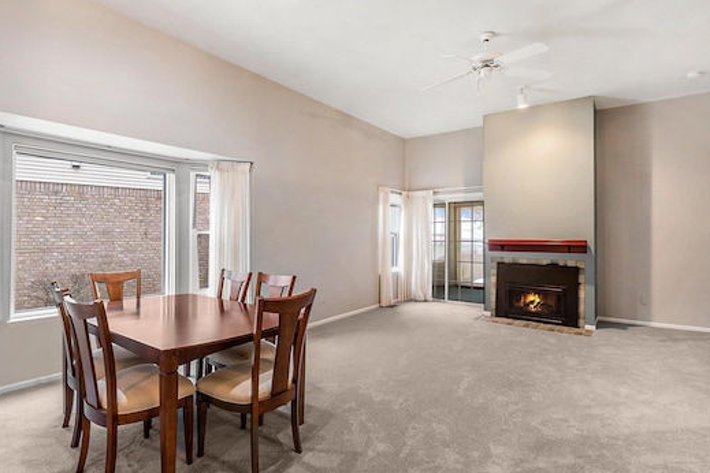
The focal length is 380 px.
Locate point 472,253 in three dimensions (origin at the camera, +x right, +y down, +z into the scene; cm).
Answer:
(216, 32, 726)

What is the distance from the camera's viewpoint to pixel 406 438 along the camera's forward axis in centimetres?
248

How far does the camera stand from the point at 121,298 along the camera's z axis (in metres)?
3.08

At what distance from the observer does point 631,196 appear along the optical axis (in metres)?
5.83

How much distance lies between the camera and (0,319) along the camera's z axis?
2835 millimetres

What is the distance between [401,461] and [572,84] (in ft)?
16.0

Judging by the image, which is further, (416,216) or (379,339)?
(416,216)

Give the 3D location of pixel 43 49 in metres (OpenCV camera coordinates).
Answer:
(-2.37, -1.41, 2.65)

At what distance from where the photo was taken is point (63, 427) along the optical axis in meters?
2.37

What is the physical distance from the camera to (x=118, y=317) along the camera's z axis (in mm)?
2415

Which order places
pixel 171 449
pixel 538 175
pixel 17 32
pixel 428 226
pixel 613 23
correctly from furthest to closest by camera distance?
pixel 428 226 → pixel 538 175 → pixel 613 23 → pixel 17 32 → pixel 171 449

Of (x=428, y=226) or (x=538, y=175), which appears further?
(x=428, y=226)

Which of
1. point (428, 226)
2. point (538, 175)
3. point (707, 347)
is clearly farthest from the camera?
point (428, 226)

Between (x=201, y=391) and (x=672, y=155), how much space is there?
6639 mm

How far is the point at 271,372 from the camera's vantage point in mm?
2256

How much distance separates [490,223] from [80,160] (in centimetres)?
550

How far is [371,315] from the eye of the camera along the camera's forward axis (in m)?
6.11

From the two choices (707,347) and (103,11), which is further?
(707,347)

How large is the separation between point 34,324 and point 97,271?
69cm

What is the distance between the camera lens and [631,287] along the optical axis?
586cm

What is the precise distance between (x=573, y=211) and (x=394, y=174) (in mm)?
2989

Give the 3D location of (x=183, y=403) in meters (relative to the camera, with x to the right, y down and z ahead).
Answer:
(-0.94, 0.91, 1.98)

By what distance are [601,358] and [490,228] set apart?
2.41 m
